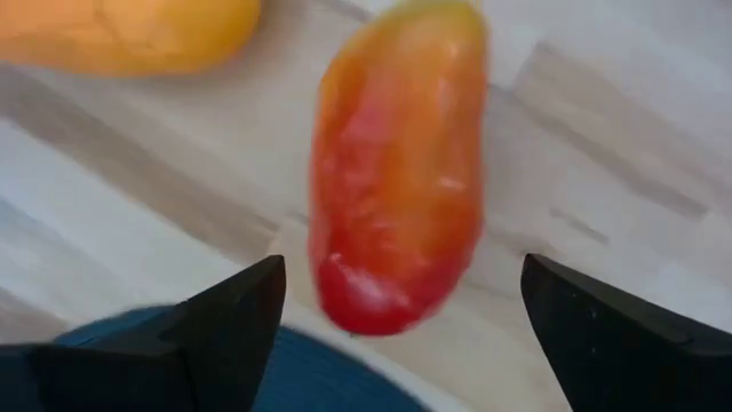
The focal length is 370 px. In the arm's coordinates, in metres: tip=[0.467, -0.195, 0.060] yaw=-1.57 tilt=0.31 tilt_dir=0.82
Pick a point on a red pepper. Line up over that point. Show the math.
Red pepper: at (399, 172)
Where the gripper would land: (426, 229)
Gap right in the image ≈ -0.003 m
Gap up in the image ≈ 0.028 m
Image right, in the arm's axes = (cos(yaw), sin(yaw)) = (cos(-1.57), sin(-1.57)) = (0.001, -1.000)
Image up, in the arm's axes = (-sin(yaw), cos(yaw)) = (1.000, 0.001)
Move = gap right * image right + gap up * image up = -0.003 * (0.001, -1.000) + 0.028 * (1.000, 0.001) = (0.028, 0.003) m
Goal = tip + move = (0.467, -0.195) + (0.028, 0.003) = (0.495, -0.192) m
Distance to move = sqrt(0.028^2 + 0.003^2) = 0.028 m
Lined up before moving (within 0.02 m)? 0.028 >= 0.02, so no
